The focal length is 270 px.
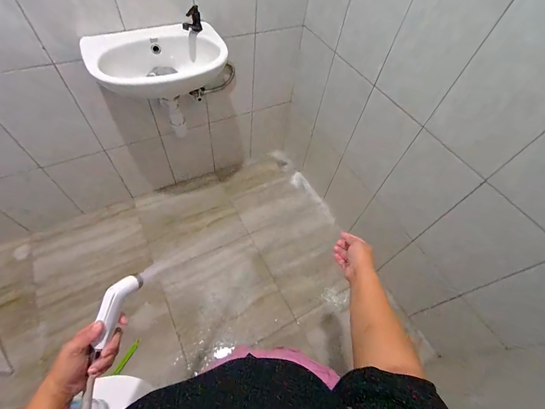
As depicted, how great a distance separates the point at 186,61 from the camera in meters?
1.001

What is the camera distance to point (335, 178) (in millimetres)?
1427

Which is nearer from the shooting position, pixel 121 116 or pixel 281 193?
pixel 121 116

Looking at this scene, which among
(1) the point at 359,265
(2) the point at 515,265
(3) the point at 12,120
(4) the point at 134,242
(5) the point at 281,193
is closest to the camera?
(1) the point at 359,265

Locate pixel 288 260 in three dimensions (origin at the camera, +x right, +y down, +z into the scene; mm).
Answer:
(81, 290, 1395)

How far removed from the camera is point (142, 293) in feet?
4.128

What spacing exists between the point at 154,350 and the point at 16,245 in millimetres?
877

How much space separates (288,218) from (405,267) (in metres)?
0.653

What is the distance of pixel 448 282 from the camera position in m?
1.005

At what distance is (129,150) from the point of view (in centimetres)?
131.7

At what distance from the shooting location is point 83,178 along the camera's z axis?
1.340m

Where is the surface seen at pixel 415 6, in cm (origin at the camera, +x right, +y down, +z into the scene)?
(41.8, -57.9, 78.2)

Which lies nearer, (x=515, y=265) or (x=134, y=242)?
(x=515, y=265)

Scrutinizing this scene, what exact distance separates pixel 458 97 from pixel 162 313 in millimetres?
1392

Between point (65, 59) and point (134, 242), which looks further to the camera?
point (134, 242)

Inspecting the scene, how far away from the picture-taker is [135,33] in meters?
0.899

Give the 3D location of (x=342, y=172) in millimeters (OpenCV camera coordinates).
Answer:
(358, -163, 1361)

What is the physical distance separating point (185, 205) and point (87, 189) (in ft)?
1.607

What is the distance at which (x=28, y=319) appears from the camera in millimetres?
1166

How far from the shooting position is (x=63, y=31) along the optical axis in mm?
843

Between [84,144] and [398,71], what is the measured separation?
135.6cm

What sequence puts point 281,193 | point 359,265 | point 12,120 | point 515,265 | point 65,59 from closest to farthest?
point 359,265, point 515,265, point 65,59, point 12,120, point 281,193

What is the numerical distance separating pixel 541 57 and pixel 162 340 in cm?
152.4
